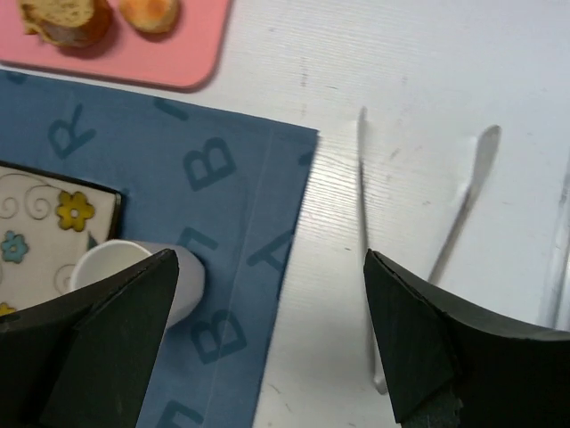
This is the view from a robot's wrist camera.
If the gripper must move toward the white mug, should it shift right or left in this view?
left
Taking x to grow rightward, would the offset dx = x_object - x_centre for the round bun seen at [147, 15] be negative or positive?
negative
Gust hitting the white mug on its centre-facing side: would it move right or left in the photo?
left
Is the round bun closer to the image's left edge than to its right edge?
yes
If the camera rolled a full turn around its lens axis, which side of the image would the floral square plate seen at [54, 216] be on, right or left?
left
